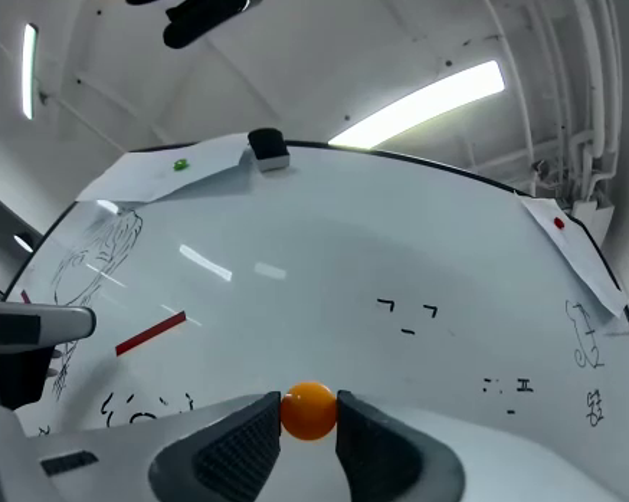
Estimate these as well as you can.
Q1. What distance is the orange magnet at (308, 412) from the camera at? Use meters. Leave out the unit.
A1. 0.090

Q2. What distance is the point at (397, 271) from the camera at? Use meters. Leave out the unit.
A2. 0.220

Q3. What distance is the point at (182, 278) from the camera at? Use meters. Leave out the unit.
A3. 0.205

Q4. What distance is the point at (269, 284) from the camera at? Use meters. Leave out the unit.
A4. 0.204

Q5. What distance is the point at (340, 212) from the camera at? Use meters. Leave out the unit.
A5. 0.280

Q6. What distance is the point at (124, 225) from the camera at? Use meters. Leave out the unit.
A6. 0.265

